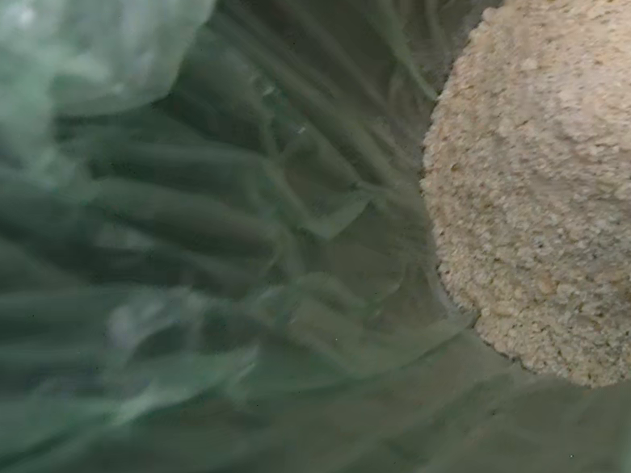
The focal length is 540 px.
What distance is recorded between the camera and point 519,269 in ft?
0.527

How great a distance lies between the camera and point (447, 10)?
172mm

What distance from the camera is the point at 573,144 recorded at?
0.149 m

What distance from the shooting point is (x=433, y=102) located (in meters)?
0.181

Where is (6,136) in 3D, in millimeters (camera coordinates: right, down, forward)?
(-44, -15, 103)

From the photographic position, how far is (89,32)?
102 mm

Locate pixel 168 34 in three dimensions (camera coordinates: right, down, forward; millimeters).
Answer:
(-23, -32, 103)

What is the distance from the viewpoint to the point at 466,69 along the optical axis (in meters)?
0.177

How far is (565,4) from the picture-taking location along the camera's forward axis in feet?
0.524

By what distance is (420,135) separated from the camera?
0.183 metres

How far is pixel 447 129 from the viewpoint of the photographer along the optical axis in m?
0.178
